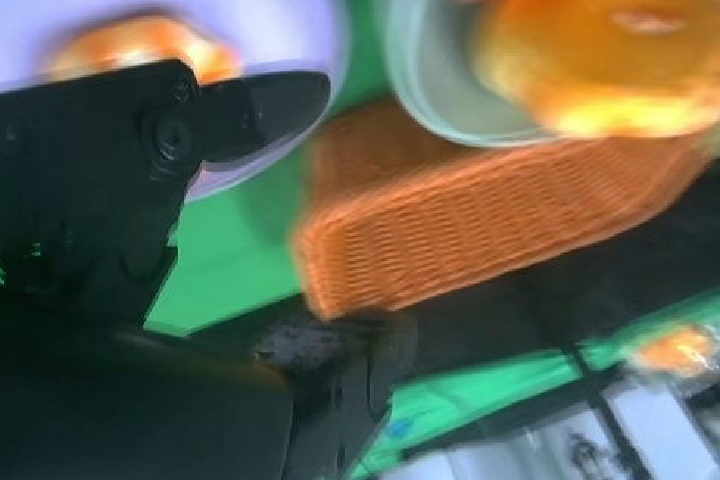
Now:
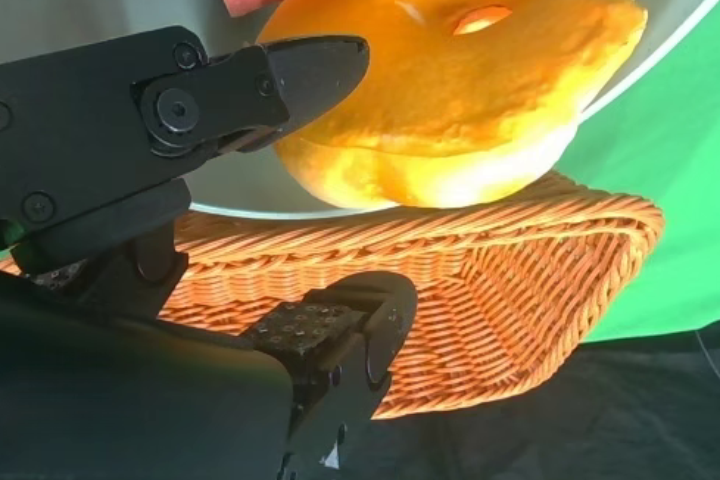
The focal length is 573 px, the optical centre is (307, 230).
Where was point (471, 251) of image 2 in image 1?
hidden
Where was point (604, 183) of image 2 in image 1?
hidden
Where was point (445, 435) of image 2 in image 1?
[533, 268]
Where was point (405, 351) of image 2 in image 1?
[549, 206]
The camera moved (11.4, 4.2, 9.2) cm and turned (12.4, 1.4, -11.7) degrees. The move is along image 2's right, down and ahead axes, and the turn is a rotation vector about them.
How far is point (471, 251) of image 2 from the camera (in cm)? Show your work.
Match in image 1: hidden, so can't triangulate
Depth by eye: about 36.3 cm
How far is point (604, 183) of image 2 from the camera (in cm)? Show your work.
Match in image 1: hidden, so can't triangulate
Depth by eye: about 34.5 cm
